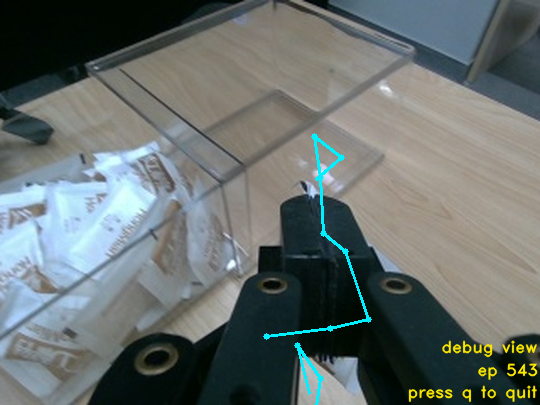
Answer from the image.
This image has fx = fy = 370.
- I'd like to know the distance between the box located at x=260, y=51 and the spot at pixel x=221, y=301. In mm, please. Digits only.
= 253
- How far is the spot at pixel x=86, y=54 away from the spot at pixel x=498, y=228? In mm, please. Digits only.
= 1559
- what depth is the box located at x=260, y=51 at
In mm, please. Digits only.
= 376
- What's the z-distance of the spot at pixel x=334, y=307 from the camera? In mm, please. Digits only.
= 80
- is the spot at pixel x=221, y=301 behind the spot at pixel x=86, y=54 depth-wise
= No.
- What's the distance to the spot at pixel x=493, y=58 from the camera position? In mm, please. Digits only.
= 1463
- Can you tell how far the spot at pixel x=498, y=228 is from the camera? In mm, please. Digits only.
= 301
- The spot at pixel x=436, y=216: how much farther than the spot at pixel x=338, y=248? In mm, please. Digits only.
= 228
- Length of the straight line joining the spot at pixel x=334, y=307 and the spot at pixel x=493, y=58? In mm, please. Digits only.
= 1761
